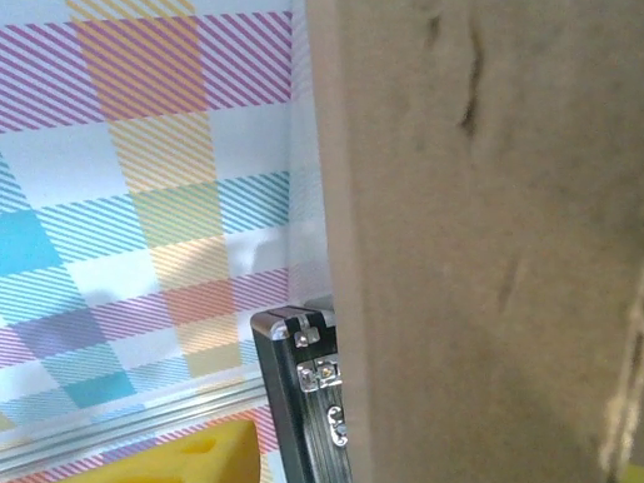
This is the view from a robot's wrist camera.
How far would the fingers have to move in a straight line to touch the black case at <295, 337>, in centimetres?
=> 35.0
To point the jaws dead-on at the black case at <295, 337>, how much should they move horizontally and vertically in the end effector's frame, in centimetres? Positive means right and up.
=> (-5.3, -18.2)
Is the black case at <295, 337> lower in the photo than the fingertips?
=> no
